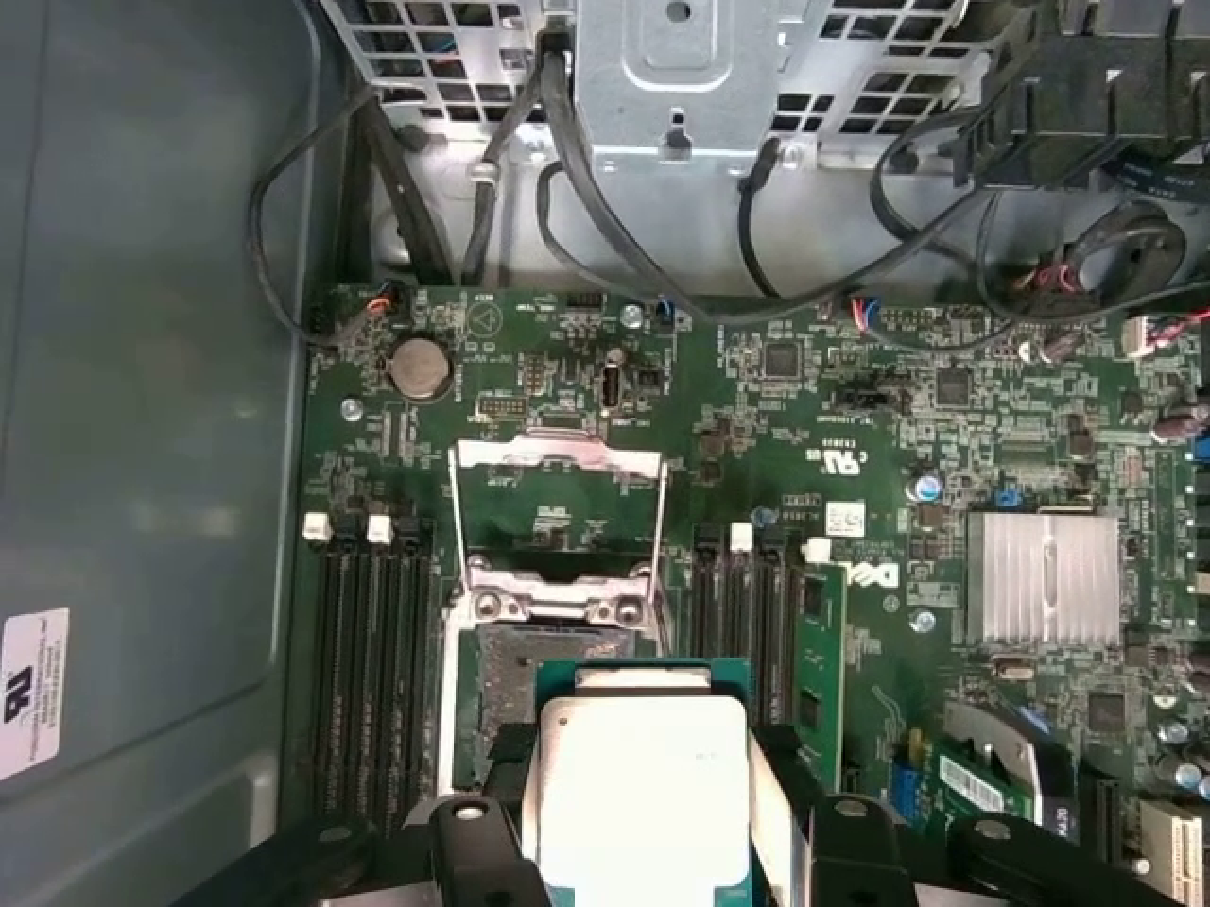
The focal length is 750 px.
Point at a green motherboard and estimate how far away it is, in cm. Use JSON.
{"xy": [838, 492], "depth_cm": 25.2}
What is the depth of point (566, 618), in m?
0.245
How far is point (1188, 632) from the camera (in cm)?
24.6
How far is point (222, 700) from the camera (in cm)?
21.4
